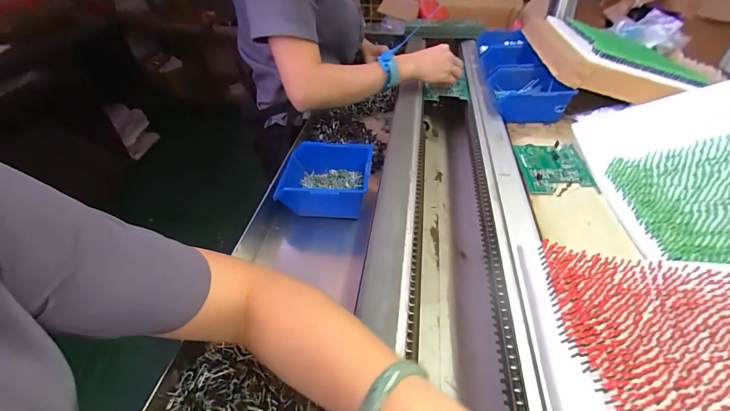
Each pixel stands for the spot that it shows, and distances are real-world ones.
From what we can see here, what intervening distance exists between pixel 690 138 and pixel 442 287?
0.382 m

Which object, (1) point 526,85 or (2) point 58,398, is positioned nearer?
(2) point 58,398

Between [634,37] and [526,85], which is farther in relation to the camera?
[634,37]

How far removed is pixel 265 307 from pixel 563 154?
0.493m

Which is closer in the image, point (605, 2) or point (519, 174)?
point (519, 174)

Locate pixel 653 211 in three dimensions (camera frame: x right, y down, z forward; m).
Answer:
(0.362, 0.007, 0.420)

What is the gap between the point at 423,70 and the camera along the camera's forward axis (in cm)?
62.7

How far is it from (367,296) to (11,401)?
9.32 inches

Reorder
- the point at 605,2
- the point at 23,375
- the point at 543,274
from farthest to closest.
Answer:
the point at 605,2, the point at 543,274, the point at 23,375

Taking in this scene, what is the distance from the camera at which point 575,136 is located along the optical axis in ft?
1.735

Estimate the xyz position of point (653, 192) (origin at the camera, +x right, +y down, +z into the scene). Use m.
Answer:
(0.374, -0.017, 0.434)

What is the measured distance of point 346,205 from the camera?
1.511 feet

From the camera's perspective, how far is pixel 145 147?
150.7cm

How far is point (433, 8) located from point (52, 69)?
1358 millimetres

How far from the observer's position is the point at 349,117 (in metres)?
0.700

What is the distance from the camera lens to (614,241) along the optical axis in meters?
0.415

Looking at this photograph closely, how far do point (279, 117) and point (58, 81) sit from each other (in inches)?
43.27

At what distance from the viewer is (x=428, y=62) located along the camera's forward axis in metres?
0.626

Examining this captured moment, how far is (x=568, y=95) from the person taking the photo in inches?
22.03

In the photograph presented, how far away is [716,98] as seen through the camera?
17.70 inches

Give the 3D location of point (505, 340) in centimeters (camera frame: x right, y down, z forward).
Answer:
(13.4, 12.9, 31.9)

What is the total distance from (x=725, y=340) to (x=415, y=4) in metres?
1.149

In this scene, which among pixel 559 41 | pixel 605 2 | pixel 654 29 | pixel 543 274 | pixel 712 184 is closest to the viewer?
pixel 543 274
